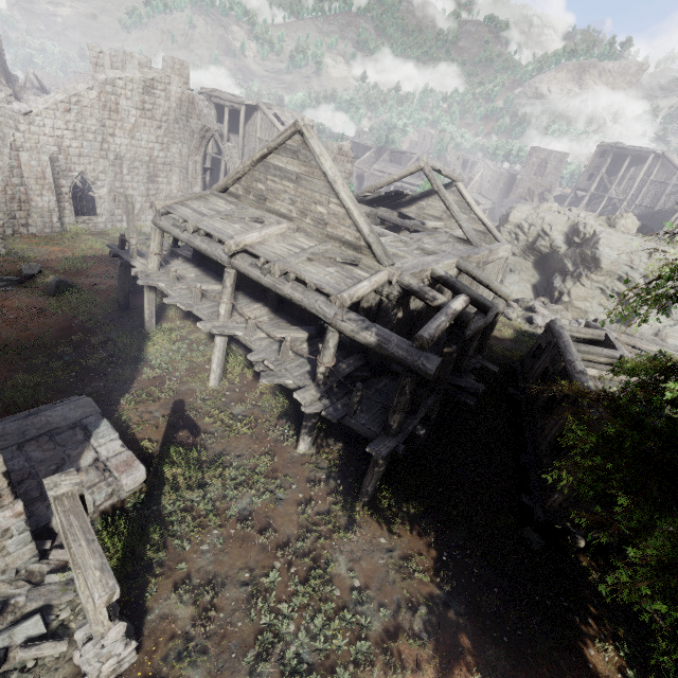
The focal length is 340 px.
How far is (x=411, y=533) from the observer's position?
9.03 m

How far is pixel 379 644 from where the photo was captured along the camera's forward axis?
688 cm

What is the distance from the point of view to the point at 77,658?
571 cm

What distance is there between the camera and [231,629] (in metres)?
6.68

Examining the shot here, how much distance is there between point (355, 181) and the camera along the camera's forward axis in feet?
165

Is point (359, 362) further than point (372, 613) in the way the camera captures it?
Yes

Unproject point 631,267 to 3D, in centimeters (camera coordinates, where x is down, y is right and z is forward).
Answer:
(-481, 1971, 2281)

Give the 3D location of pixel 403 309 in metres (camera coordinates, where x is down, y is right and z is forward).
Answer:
(-0.96, 2.11, 11.15)

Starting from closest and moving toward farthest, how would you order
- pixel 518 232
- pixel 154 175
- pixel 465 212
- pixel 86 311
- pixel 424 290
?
1. pixel 424 290
2. pixel 86 311
3. pixel 465 212
4. pixel 154 175
5. pixel 518 232

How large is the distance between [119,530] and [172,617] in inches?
84.8

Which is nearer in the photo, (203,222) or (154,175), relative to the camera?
(203,222)

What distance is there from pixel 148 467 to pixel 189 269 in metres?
8.27

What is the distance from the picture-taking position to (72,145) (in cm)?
2145

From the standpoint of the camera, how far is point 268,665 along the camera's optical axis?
628 centimetres

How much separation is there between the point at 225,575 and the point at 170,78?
99.8 feet

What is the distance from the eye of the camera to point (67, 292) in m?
15.4

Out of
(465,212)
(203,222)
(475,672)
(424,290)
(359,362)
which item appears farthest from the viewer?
(465,212)

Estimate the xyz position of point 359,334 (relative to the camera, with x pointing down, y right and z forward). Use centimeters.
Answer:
(-12, 51, 837)

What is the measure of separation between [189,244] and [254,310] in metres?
3.13

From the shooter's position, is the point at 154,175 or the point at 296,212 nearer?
the point at 296,212

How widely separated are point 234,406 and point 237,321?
3.00 meters

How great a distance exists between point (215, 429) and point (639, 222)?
36941mm

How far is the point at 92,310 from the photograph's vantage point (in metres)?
15.1
